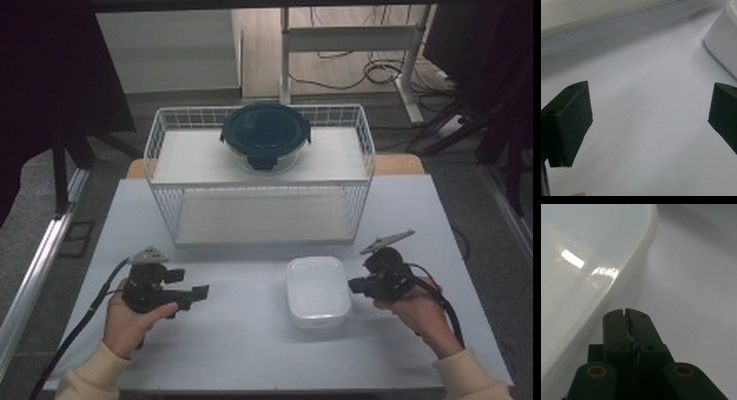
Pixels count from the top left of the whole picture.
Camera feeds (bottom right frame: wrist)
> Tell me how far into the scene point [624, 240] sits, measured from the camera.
approx. 6.8 inches
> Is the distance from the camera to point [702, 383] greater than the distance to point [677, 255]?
no
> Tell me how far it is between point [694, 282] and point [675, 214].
approx. 2.0 inches
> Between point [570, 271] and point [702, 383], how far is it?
approx. 4.8 inches
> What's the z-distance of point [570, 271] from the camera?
approx. 6.5 inches
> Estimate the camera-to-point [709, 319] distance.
approx. 6.1 inches
